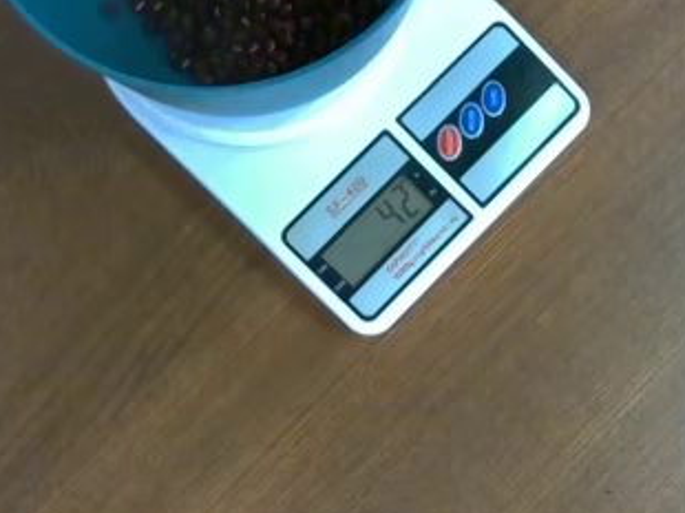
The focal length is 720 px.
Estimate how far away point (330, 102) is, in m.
0.304
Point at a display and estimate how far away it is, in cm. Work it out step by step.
Pixel: (398, 208)
Edge pixels: (337, 270), (417, 191)
Size in pixels = √((417 − 337)² + (270 − 191)²) = 112 px
Real size ≈ 5.0 cm
Depth = focal length × real size / size in pixels = 720 × 5.0 / 112 = 32.1 cm
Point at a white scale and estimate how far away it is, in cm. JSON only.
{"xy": [367, 178], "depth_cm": 31.8}
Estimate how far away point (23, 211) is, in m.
0.334
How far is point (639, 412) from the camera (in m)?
0.330
